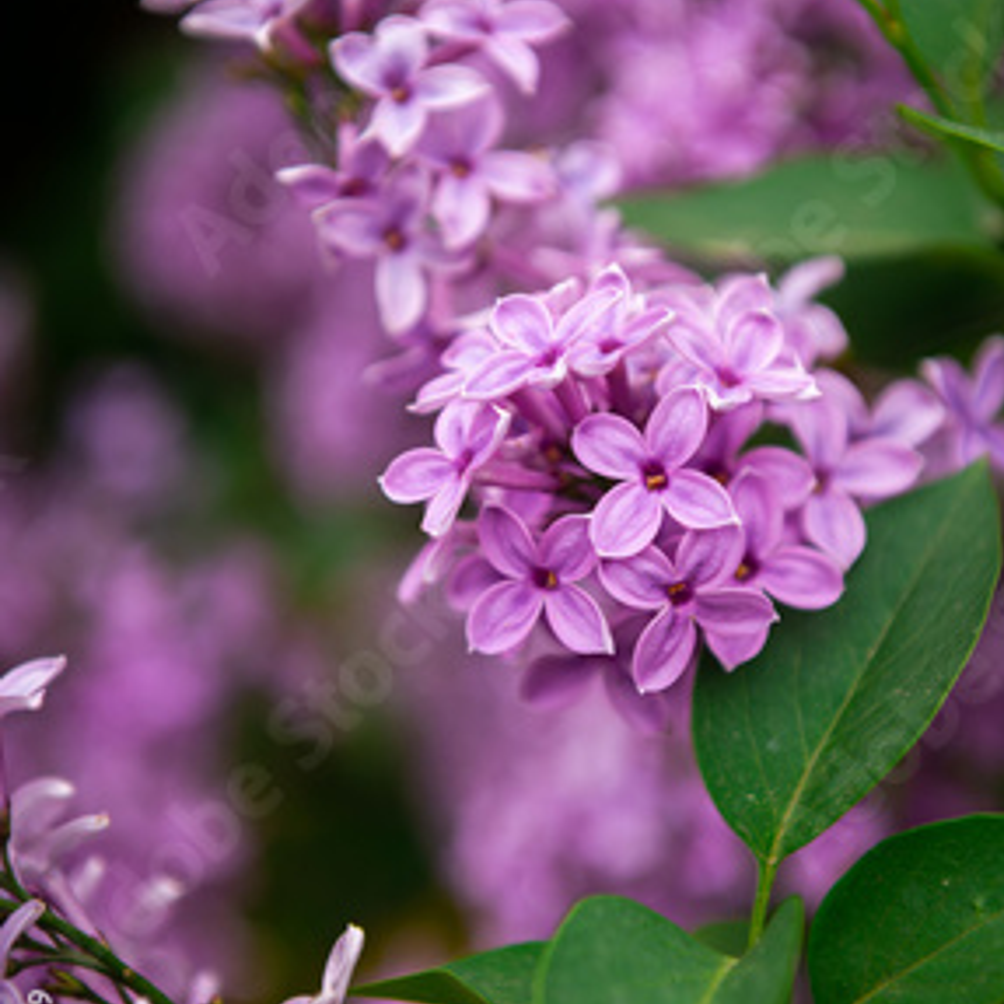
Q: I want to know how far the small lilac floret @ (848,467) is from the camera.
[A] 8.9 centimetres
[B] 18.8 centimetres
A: B
